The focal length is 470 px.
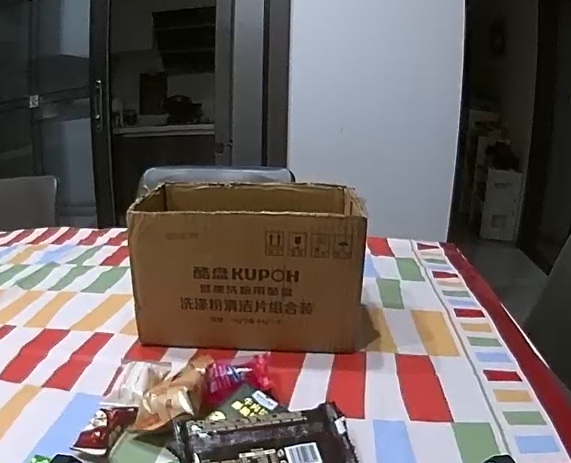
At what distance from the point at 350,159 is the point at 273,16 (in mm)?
572

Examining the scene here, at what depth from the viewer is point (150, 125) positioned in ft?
11.983

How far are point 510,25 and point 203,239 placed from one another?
4033 mm

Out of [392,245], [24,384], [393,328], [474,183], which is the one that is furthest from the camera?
[474,183]

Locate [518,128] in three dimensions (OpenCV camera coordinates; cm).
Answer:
(188.8, -92.3, 345.2)

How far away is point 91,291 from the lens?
622mm

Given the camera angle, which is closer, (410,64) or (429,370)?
(429,370)

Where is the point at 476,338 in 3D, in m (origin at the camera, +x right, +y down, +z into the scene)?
(0.225, 0.120, 0.507)

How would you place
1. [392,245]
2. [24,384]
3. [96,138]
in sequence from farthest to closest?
[96,138]
[392,245]
[24,384]

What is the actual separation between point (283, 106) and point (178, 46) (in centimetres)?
248.0

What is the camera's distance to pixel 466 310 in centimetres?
58.1

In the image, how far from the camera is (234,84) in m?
1.796

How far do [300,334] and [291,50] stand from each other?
4.229 feet

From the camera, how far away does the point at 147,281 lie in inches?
17.79

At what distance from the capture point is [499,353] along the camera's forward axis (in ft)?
1.557

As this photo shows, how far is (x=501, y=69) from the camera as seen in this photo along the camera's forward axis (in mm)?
3644

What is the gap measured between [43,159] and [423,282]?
1.773 metres

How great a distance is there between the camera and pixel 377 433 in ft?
1.145

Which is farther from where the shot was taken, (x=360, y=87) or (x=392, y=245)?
(x=360, y=87)

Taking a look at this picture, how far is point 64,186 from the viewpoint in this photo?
188.5cm

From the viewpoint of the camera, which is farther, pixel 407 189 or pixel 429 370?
pixel 407 189

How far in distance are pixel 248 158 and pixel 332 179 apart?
0.374 metres

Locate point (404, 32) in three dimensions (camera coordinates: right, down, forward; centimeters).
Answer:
(39.6, -69.4, 146.5)
